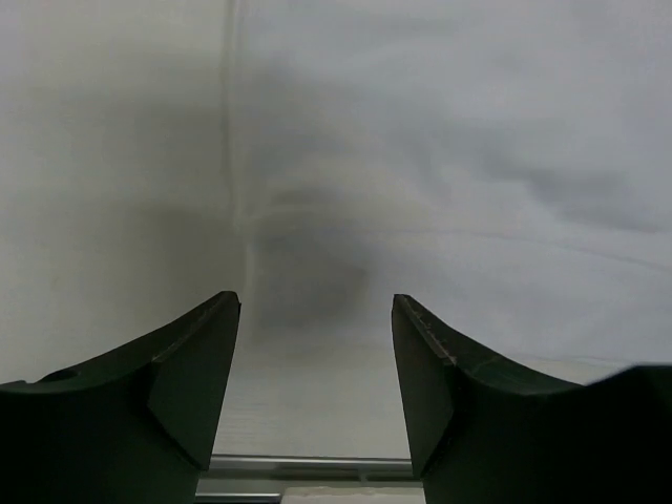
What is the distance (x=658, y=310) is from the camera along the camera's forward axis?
0.754ft

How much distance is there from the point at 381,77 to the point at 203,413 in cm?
12.4

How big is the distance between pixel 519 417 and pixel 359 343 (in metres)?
0.168

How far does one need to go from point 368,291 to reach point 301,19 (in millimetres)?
117

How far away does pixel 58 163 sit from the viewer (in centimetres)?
14.9

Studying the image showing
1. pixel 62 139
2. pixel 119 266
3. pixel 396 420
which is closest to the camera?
pixel 62 139

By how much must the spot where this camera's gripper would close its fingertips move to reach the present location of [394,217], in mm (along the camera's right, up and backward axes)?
(34, 33, -28)

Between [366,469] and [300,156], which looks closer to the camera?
[300,156]

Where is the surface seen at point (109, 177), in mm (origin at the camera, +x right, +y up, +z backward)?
(-82, 29, -154)

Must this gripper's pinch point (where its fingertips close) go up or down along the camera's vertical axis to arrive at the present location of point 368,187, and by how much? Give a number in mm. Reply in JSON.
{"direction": "up", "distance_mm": 45}

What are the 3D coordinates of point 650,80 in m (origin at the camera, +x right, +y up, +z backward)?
(0.126, 0.069, -0.160)

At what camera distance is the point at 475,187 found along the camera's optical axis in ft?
0.573

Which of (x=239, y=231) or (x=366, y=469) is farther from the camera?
(x=366, y=469)

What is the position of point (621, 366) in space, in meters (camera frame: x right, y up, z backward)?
(0.181, -0.069, -0.252)

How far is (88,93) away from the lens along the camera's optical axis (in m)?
0.138

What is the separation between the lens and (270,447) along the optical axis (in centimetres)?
25.0

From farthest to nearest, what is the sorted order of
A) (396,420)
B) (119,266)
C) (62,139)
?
(396,420)
(119,266)
(62,139)

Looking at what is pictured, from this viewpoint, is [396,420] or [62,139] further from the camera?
[396,420]

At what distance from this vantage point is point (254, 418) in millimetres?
235

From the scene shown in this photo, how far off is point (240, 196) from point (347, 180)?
1.69 inches

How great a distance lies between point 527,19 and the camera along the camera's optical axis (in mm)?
143

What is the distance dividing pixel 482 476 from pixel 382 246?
0.126 m

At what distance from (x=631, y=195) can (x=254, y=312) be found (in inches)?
7.18

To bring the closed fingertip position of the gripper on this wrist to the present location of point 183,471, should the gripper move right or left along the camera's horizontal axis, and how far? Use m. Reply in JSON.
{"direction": "left", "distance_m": 0.029}

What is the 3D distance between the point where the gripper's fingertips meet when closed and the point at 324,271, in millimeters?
40

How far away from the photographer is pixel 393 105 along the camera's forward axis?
0.501ft

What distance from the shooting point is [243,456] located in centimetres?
25.1
